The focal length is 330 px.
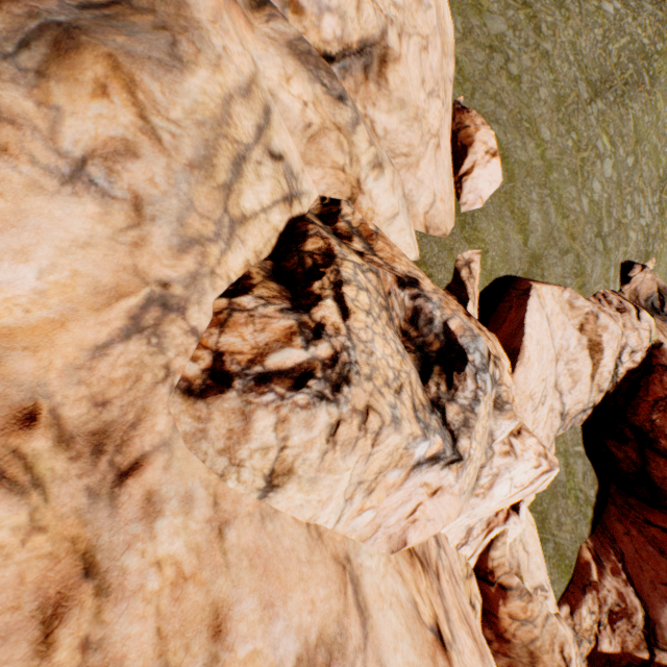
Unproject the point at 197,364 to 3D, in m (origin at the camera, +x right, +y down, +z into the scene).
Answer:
(-1.51, 0.34, 3.70)

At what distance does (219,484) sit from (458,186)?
456 inches

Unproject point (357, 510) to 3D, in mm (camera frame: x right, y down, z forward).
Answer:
(302, 2177, 4109)

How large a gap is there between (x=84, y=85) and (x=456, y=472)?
257 inches

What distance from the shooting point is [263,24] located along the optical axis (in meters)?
5.83

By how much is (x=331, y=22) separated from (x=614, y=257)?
683 inches

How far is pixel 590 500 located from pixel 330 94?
1832 cm

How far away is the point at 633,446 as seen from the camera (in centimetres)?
1489

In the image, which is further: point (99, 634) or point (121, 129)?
point (121, 129)

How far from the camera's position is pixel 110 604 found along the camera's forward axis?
2.30 m

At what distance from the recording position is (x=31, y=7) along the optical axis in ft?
11.8

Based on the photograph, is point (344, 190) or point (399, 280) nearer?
point (399, 280)

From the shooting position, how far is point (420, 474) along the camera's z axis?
444cm

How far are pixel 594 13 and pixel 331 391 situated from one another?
26.6 metres

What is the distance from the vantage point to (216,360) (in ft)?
12.3

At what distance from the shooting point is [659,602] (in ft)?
39.9

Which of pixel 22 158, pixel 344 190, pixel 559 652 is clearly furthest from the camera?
pixel 559 652

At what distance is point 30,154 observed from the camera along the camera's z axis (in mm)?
3396

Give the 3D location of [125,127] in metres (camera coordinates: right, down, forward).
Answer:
(-2.28, -2.26, 3.66)

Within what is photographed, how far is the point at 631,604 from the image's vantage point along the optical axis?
12047 millimetres

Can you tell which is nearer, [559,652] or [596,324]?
[559,652]

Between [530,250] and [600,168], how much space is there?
27.0ft

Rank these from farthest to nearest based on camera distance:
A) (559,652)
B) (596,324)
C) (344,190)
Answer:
(596,324) → (559,652) → (344,190)
